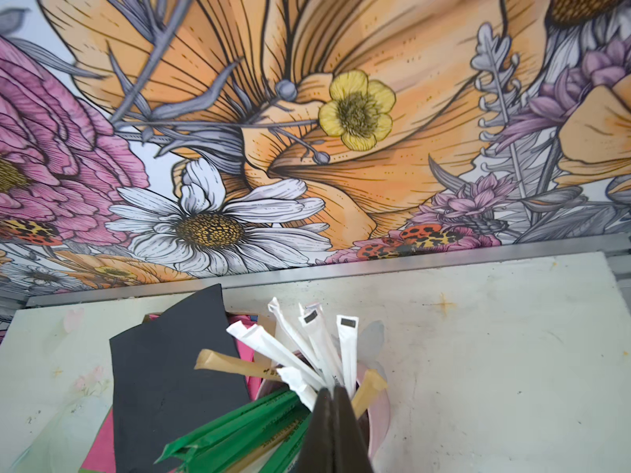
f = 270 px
[request] From the camera, how far is the spot at x=136, y=166? Reply in plain English.
[reply] In this image, the depth of the spot at x=136, y=166 is roughly 0.269 metres.
[request] Depth estimate for the spot at x=566, y=423, please. Reply in plain English.
[reply] Seen from the camera, the spot at x=566, y=423 lies at a depth of 0.263 metres.
[request] So how far is the spot at x=136, y=166 from the spot at x=566, y=423? Reply in plain English.
[reply] The distance from the spot at x=136, y=166 to the spot at x=566, y=423 is 0.512 metres.
[request] Assess if the spot at x=158, y=230 is at a larger distance from the camera than the spot at x=583, y=101. (Y/N)
[reply] Y
[request] Find the depth of the spot at x=272, y=390. Reply in plain English.
[reply] In camera coordinates, the spot at x=272, y=390 has a depth of 0.237 metres.
[request] Farther one, the spot at x=448, y=440 or the spot at x=342, y=159? Reply in plain English.
[reply] Measured from the camera, the farther of the spot at x=448, y=440 and the spot at x=342, y=159 is the spot at x=448, y=440.
[request] What is the true 3D distance from the spot at x=158, y=230 to the spot at x=448, y=440? Reply in plain English.
[reply] As the crow flies, the spot at x=158, y=230 to the spot at x=448, y=440 is 0.439 metres.
